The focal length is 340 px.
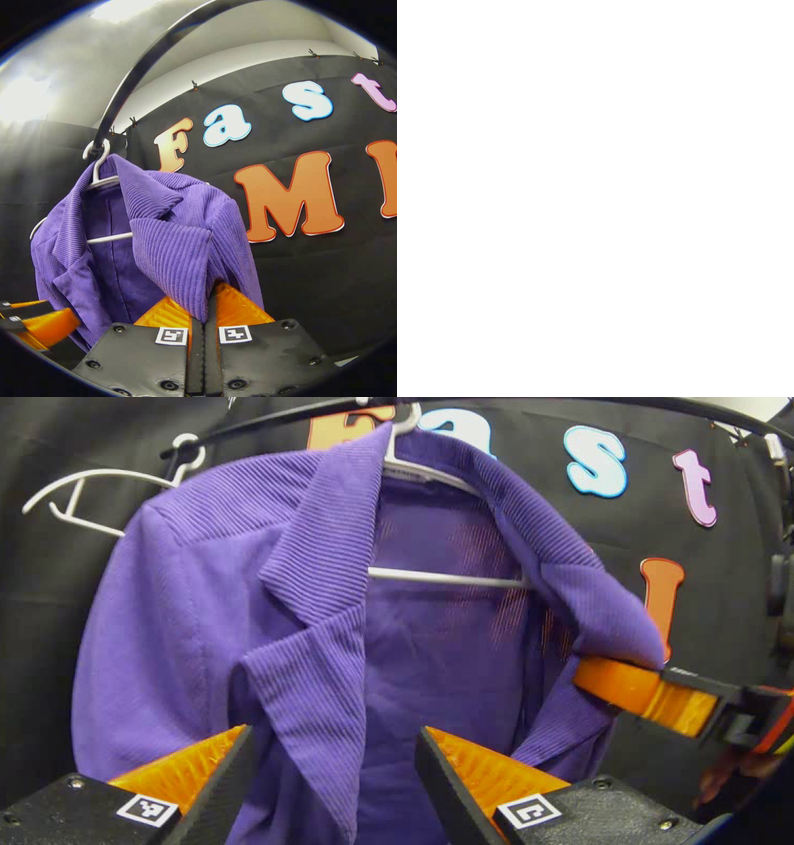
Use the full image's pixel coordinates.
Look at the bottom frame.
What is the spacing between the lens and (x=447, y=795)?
11.1 cm

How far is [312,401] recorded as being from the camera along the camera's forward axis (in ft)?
2.714

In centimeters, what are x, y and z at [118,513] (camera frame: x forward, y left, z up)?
(61.9, 72.6, 29.9)

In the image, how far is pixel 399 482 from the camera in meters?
0.257

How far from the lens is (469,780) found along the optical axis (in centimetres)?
11.2

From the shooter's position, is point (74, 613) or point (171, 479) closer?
point (171, 479)

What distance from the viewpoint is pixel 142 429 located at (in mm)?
593

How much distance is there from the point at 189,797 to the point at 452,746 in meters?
0.107

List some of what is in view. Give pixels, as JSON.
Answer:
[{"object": "purple ribbed jacket", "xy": [217, 609]}, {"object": "empty white hanger", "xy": [91, 492]}]

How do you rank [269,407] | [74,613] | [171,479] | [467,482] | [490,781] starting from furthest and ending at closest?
[269,407], [74,613], [171,479], [467,482], [490,781]

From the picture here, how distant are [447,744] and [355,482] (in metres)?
0.206

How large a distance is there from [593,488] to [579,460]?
10.1 centimetres

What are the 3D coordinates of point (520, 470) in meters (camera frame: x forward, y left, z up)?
(0.754, -0.338, 0.424)

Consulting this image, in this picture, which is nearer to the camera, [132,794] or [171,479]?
[132,794]

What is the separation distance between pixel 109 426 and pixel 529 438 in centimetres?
114.3

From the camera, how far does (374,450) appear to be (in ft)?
0.783

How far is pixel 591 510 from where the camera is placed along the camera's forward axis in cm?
75.7

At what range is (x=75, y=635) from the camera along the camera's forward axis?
558 millimetres
